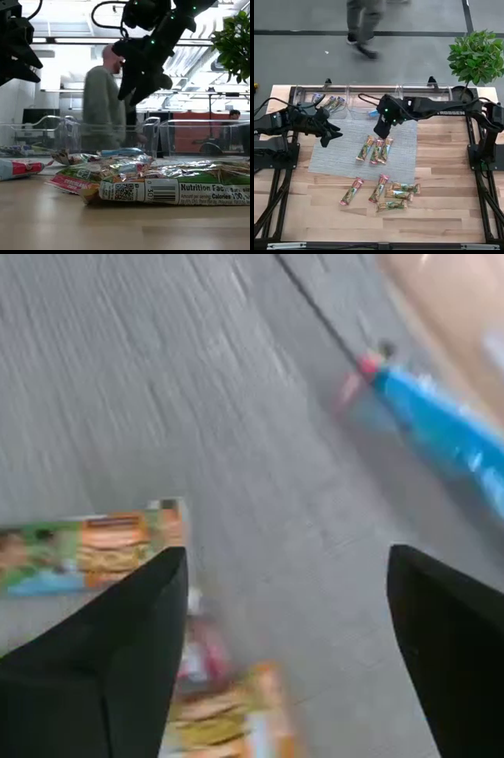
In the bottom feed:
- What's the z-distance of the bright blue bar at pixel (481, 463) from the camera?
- It's 22.8 cm away.
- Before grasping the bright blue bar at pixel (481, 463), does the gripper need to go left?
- no
